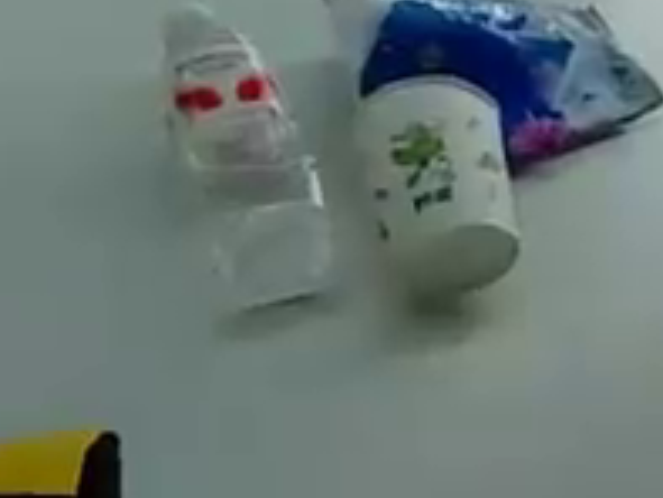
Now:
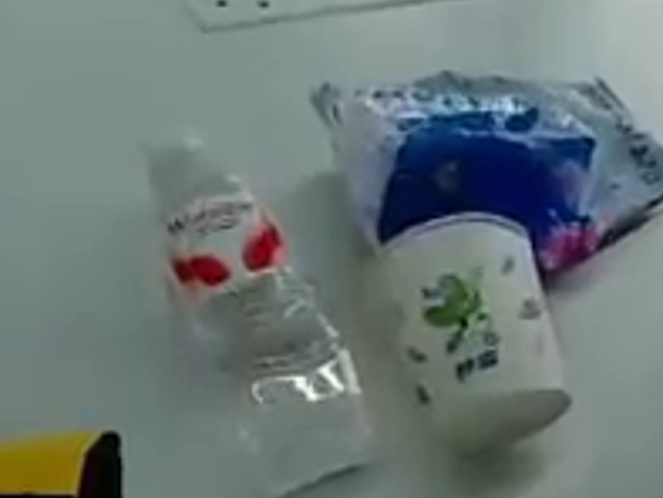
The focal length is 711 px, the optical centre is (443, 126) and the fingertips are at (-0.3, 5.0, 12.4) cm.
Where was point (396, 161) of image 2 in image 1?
[382, 28]
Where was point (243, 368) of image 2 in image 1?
[226, 199]
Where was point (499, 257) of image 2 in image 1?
[465, 115]
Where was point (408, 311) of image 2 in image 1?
[378, 156]
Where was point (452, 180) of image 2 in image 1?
[435, 62]
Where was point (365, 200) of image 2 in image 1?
[354, 66]
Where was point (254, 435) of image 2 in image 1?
[227, 254]
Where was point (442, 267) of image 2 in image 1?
[411, 117]
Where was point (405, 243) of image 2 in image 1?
[382, 98]
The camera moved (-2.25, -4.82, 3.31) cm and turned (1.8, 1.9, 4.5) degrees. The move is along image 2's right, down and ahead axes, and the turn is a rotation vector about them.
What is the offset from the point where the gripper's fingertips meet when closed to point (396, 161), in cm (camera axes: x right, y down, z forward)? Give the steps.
In image 1: (382, 28)
Lens distortion: small
Corrected for the turn = (382, 28) rotated by (-1.8, -1.9, -4.5) degrees = (352, 56)
Shift in y = 56 - 161 = -105 px
Pixels from centre = 56 - 126 = -70 px
Depth = (focal length * move down - pixels from centre * move ahead) / shift = (711 * (-4.82) - (-70) * 3.31) / (-105) = (-3427.02 - (-231.7)) / (-105) = -3195.32 / (-105) = 30.4 cm
Right of the camera = (x - centre x) * depth / focal length = (396 - 443) * 30.4 / 711 = -2.0 cm
Down from the camera = (y - centre y) * depth / focal length = (161 - 126) * 30.4 / 711 = 1.5 cm
Offset = (right, down, depth) - fingertips = (-2.0, 1.5, 30.4) - (-0.3, 5.0, 12.4) = (-1.7, -3.5, 18.0) cm
Between the fingers? no
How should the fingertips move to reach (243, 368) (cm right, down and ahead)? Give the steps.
In image 1: (226, 199)
Lens distortion: too large to triangulate
Depth ~ 24.0 cm
Right of the camera ~ -7.2 cm
Down from the camera ~ 8.8 cm
Offset = (right, down, depth) - fingertips = (-7.2, 8.8, 24.0) - (-0.3, 5.0, 12.4) = (-6.9, 3.8, 11.6) cm
Between the fingers? no
